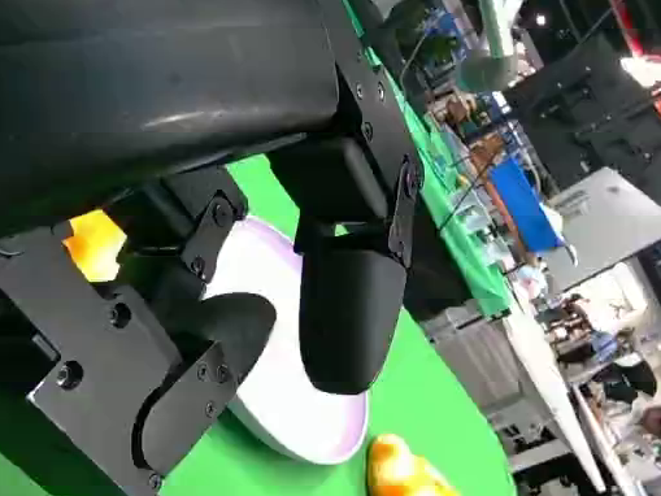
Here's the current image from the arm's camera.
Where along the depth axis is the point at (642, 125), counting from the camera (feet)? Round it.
7
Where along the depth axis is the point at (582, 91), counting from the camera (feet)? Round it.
8
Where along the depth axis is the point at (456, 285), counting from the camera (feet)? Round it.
4
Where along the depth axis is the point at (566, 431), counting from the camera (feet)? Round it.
5
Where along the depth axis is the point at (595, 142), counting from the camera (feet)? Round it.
8
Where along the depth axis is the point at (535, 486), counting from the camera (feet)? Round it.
10
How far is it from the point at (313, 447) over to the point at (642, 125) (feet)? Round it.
8
